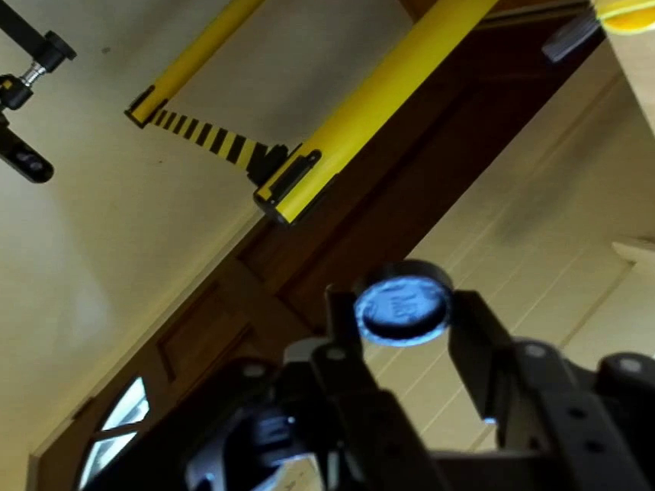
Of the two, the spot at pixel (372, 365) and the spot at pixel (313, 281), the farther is the spot at pixel (313, 281).
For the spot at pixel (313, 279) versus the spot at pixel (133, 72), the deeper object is the spot at pixel (133, 72).
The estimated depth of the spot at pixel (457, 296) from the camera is 0.5 feet.
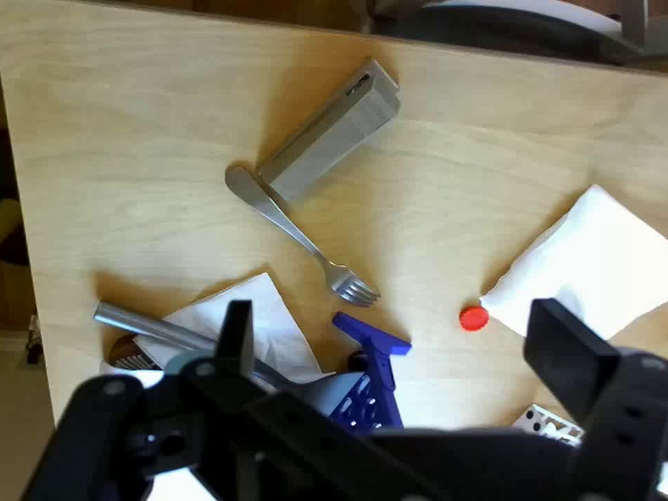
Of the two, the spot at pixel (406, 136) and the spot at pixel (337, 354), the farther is the spot at pixel (337, 354).
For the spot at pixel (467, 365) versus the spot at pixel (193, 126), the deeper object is the spot at pixel (467, 365).
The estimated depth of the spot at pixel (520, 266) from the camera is 1.8 feet.
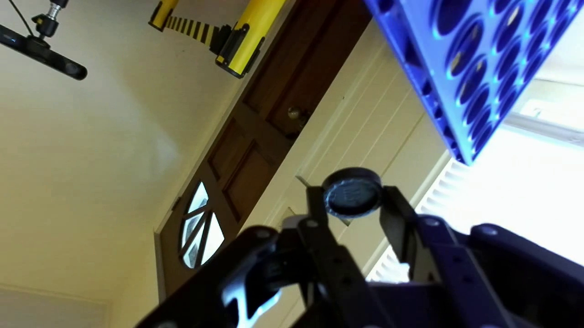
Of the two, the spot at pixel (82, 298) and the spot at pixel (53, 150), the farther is the spot at pixel (82, 298).
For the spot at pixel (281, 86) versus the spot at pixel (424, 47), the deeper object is the spot at pixel (281, 86).
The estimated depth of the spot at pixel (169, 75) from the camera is 5.6 feet.
